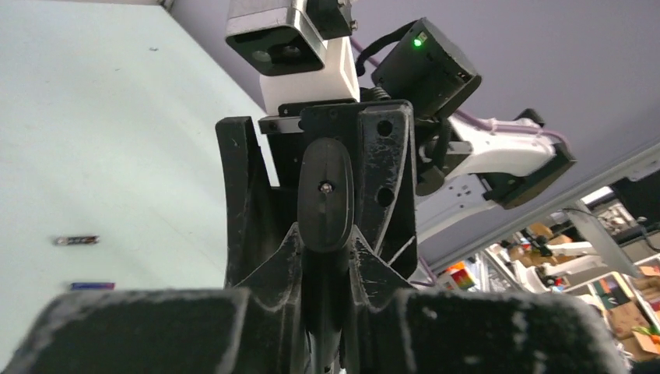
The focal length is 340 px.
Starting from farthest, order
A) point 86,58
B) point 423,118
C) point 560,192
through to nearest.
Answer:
point 560,192
point 86,58
point 423,118

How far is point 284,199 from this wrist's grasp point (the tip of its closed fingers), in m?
0.07

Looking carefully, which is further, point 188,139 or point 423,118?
point 188,139

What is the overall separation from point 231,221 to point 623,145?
84.5 centimetres

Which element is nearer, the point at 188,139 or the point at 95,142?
the point at 95,142

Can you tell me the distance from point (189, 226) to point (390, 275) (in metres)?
0.50

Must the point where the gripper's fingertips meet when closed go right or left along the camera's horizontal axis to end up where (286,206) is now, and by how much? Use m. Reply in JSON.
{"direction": "left", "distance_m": 0.028}

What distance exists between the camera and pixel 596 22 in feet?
2.06

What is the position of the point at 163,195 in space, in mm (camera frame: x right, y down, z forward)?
(-268, 13, 528)

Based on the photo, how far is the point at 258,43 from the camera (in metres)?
0.16

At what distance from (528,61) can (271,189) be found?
27.59 inches

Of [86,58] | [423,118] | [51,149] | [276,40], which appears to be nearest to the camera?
[276,40]

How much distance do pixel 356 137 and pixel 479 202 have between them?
1.333ft

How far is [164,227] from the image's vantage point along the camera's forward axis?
49.9 centimetres

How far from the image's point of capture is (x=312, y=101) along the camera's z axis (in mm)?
193

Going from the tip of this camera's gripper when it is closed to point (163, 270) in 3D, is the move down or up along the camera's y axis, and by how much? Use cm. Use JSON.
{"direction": "down", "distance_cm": 9.7}

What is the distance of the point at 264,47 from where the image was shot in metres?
0.16

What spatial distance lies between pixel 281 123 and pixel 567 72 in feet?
2.37

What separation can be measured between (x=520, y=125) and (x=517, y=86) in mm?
366

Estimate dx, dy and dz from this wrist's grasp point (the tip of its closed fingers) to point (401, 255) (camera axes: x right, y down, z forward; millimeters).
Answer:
(41, 20, 43)

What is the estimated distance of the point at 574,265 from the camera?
129.3 cm

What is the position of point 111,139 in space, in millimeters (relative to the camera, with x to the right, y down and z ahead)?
(-349, -75, 524)

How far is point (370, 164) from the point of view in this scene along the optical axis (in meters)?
0.16

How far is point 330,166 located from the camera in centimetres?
9.3

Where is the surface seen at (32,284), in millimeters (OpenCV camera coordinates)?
(-325, 105, 359)

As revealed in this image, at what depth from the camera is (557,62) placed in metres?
0.67

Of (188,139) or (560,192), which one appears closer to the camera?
(188,139)
